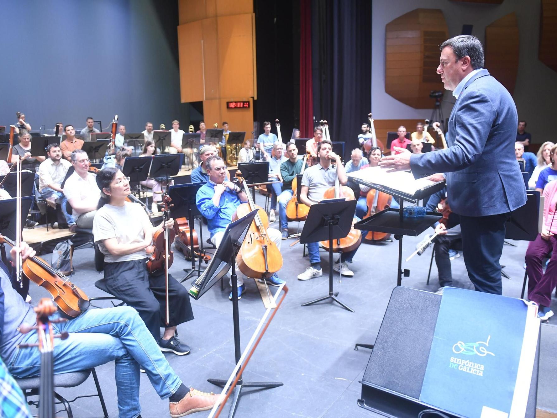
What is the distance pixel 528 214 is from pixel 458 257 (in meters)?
1.88

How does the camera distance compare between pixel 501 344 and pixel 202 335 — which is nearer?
pixel 501 344

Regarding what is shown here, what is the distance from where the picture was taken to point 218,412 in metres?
2.38

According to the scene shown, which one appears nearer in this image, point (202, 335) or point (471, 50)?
point (471, 50)

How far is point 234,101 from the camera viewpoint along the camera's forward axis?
14021 millimetres

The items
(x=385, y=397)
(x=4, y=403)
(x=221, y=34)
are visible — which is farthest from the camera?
(x=221, y=34)

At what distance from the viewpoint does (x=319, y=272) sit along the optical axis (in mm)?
4789

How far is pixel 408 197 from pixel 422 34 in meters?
10.6

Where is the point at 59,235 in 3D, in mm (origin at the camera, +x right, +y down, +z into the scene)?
(-2906, 353, 5820)

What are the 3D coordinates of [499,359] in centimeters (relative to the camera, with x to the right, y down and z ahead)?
(76, 52, 149)

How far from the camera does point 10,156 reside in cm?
690

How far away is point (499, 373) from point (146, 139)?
10592mm

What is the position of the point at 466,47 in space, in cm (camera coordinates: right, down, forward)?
(93, -80, 214)

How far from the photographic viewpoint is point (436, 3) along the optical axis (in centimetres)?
1147

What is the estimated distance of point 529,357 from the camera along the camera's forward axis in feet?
4.76

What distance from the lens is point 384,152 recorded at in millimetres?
11240

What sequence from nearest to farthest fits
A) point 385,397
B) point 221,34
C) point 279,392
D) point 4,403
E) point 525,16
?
point 4,403 < point 385,397 < point 279,392 < point 525,16 < point 221,34

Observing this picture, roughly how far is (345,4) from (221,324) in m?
10.7

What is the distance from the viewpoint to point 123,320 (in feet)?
7.54

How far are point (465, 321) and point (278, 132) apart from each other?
783 cm

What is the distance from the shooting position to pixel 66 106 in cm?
1273

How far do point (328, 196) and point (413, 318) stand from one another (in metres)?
3.44

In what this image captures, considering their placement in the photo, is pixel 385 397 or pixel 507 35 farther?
pixel 507 35
